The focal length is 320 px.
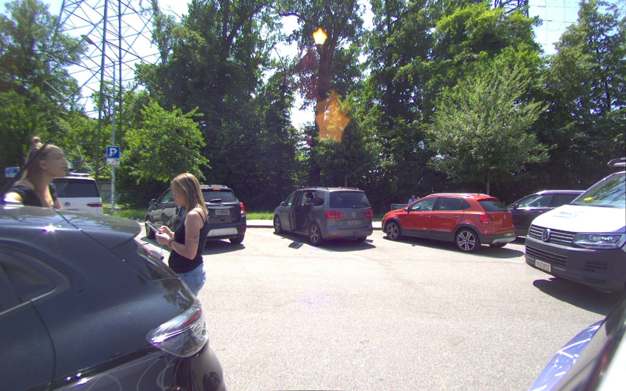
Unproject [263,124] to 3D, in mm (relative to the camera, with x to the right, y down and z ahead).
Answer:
(-3875, -5574, 27779)

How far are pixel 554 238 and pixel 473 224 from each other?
10.0ft

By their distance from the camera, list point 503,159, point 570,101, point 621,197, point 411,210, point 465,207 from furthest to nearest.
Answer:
point 570,101 > point 503,159 > point 411,210 > point 465,207 > point 621,197

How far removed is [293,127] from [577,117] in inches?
770

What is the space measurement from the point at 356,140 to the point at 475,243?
34.4 ft

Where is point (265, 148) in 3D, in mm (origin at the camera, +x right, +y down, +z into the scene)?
(-3718, -3537, 27658)

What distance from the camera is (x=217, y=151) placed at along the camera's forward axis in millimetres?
26354

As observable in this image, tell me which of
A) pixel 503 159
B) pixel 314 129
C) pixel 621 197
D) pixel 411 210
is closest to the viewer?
pixel 621 197

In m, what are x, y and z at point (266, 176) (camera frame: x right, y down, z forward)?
(-3.72, -1.29, 28.75)

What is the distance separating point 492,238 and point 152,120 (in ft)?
56.2

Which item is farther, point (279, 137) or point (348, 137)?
point (279, 137)

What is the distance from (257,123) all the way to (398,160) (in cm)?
1254

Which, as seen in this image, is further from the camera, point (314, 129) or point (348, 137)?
point (314, 129)

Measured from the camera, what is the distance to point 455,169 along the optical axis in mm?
19188

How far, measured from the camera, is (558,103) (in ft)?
68.4

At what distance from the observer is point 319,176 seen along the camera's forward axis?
2986cm

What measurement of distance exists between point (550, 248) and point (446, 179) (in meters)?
19.9

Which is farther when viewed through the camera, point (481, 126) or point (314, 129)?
point (314, 129)

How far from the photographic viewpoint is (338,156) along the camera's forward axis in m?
18.2

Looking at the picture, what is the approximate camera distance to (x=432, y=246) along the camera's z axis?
8.96 m

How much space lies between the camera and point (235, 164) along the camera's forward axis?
2597 cm

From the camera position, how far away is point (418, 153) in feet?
81.2

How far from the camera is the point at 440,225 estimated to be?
8939 mm
